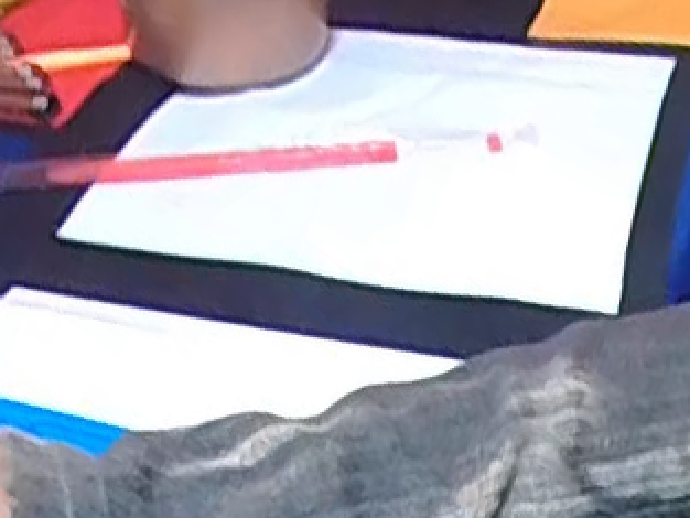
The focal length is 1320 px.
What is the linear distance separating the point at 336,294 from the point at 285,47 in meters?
0.18

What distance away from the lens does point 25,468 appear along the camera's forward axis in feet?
0.83

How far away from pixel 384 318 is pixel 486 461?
133 millimetres

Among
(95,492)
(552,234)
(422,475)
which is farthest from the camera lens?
(552,234)

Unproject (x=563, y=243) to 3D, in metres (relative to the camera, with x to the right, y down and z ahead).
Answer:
(0.086, -0.006, 0.516)

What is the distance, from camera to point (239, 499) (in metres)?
0.27

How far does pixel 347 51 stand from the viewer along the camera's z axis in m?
0.59

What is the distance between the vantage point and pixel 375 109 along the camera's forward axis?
1.827 ft

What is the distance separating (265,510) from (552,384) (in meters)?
0.08

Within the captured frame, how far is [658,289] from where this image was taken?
42.1cm

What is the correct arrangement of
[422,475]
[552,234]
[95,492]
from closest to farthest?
[95,492] → [422,475] → [552,234]

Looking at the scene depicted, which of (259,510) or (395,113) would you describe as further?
(395,113)

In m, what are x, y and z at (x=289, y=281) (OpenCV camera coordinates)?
(-0.018, 0.007, 0.438)

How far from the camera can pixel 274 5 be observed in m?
0.56

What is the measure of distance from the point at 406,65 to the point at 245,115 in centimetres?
7.3

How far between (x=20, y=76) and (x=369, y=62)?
0.15 metres

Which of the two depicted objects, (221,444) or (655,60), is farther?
(655,60)

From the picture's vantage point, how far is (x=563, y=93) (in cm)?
53.3

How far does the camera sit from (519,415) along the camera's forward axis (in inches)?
11.55

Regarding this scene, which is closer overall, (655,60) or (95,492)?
(95,492)

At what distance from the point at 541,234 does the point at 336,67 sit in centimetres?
12.7

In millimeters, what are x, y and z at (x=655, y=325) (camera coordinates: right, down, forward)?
(80, 17, 334)

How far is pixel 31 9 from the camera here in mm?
654
